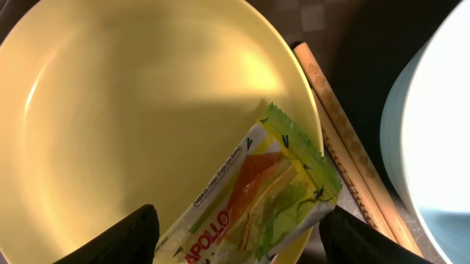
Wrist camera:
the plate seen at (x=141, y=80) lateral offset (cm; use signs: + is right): -5.4
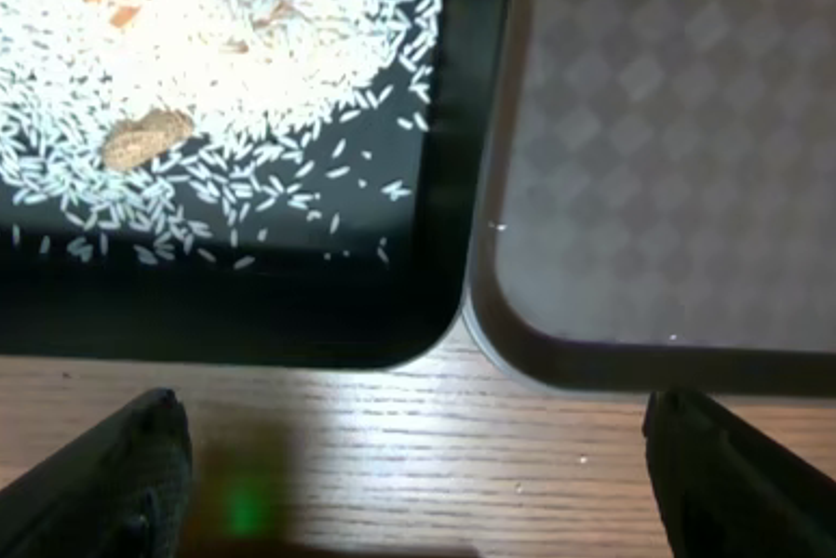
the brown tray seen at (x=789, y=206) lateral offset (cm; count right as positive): 12.8
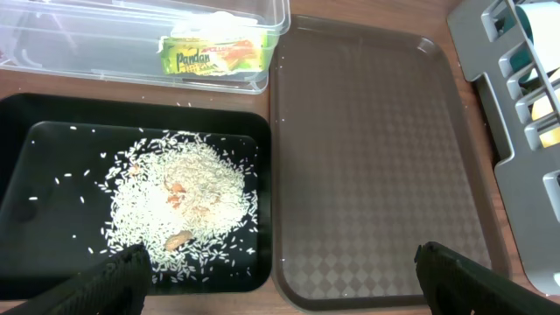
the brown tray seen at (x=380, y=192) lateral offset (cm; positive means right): 12.5
